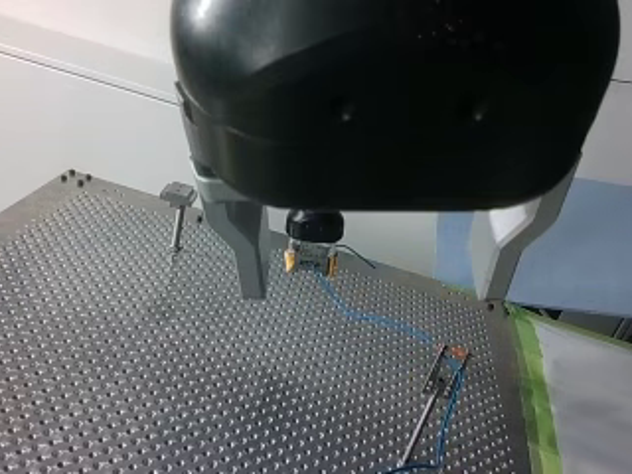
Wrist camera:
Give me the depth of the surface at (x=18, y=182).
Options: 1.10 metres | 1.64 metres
1.64 metres
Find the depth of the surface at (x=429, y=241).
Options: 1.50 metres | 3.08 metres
1.50 metres
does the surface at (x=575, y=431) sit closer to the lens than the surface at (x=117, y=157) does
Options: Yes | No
Yes
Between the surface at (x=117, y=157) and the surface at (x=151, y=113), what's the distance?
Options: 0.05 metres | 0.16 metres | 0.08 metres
0.16 metres
